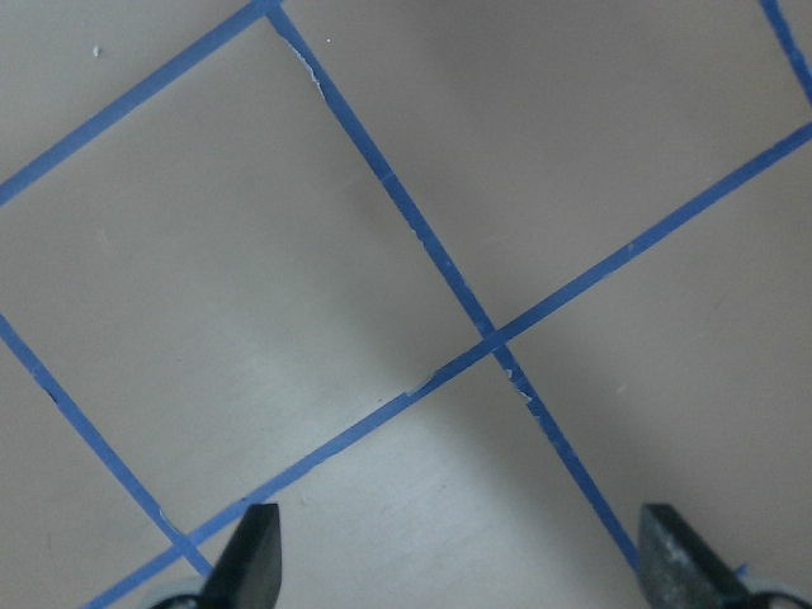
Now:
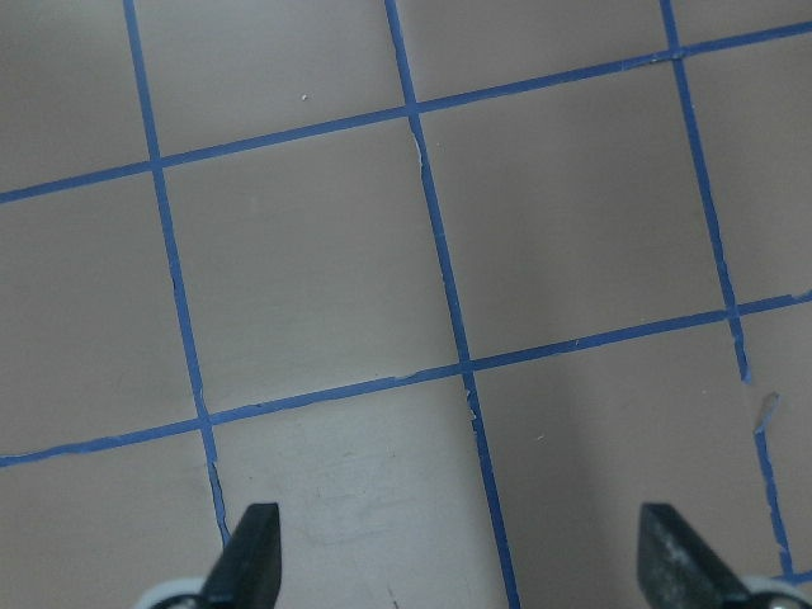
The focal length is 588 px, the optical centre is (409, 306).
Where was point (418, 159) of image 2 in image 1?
[309, 75]
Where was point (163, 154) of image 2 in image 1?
out of view
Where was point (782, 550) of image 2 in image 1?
out of view
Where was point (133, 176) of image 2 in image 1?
out of view
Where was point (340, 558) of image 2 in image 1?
out of view
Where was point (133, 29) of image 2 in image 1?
out of view
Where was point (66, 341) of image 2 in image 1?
out of view
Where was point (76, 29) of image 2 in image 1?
out of view
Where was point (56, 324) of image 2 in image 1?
out of view
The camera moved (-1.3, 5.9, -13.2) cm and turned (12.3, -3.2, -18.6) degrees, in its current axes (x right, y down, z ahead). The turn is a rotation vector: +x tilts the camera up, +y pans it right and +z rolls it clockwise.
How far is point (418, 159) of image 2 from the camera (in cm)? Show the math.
In image 1: (309, 75)
Lens distortion: small
Without the rotation = (309, 75) rotated by (-12.3, 3.2, 18.6) degrees = (401, 197)
Parallax in y = 197 - 159 = 38 px
Pixels from centre = 197 - 306 = -109 px
Depth = (focal length * move down - pixels from centre * move ahead) / parallax = (588 * 5.9 - (-109) * (-13.2)) / 38 = (3469.2 - 1438.8) / 38 = 2030.4 / 38 = 53.4 cm
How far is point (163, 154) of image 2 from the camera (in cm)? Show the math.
In image 1: out of view, so can't triangulate
Estimated depth: about 53.9 cm
